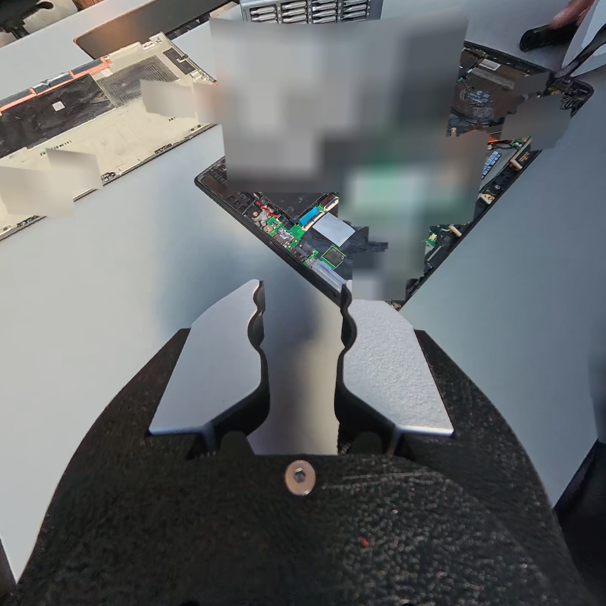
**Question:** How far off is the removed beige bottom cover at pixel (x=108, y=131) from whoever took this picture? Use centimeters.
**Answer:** ~27.5cm.

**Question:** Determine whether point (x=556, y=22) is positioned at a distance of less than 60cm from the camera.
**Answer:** Yep.

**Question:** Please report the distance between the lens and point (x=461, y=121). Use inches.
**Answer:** ~9.2in.

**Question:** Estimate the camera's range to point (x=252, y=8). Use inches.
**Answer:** ~11.4in.

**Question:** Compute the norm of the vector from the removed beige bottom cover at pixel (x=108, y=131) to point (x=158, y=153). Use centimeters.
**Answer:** ~7.8cm.

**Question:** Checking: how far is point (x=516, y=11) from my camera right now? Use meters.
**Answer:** ~0.313m.

